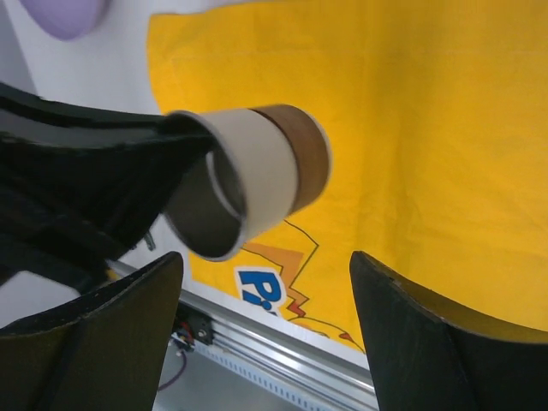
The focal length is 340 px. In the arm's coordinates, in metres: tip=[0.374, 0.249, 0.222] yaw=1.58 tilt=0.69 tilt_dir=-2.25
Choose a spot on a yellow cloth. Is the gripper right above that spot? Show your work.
Yellow cloth: at (426, 92)
Spot straight below the gripper: (386, 150)
Gap right in the picture: about 0.024 m
Gap up in the picture: about 0.053 m
Picture right, in the arm's axes = (cos(yaw), sin(yaw)) = (cos(1.58), sin(1.58)) = (-0.009, 1.000)
Picture up, in the arm's axes = (-sin(yaw), cos(yaw)) = (-1.000, -0.009)
Move = gap right * picture right + gap up * picture up = 0.024 * (-0.009, 1.000) + 0.053 * (-1.000, -0.009) = (-0.053, 0.024) m
New position = tip + move = (0.374, 0.249) + (-0.053, 0.024) = (0.321, 0.273) m
Distance to move = sqrt((-0.053)^2 + 0.024^2) = 0.058 m
Lined up (within 0.02 m)? 0.058 >= 0.02, so no
